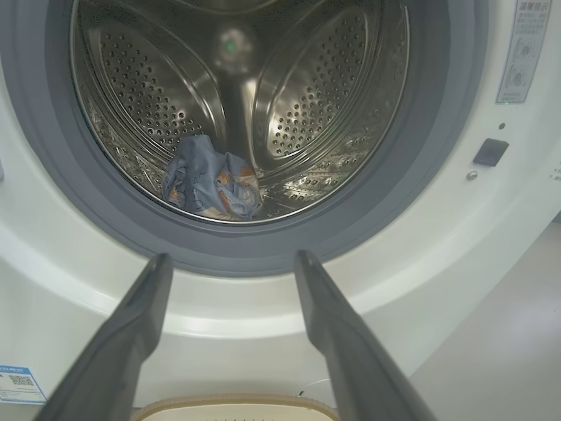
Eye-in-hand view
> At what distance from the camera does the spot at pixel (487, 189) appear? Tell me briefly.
From the lens, the spot at pixel (487, 189) is about 29.1 centimeters away.
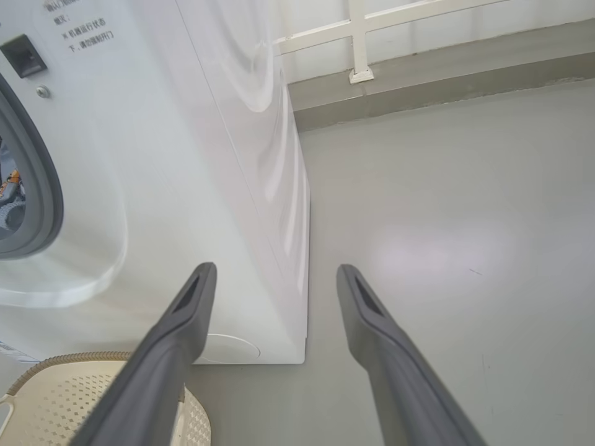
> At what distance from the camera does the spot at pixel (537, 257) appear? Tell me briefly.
From the lens, the spot at pixel (537, 257) is about 49.9 centimeters away.
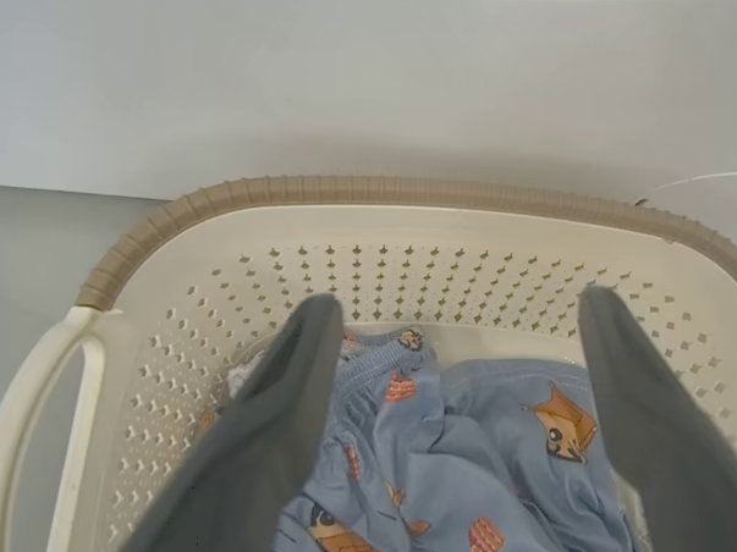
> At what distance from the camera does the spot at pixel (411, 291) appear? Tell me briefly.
From the lens, the spot at pixel (411, 291) is about 33.6 centimeters away.
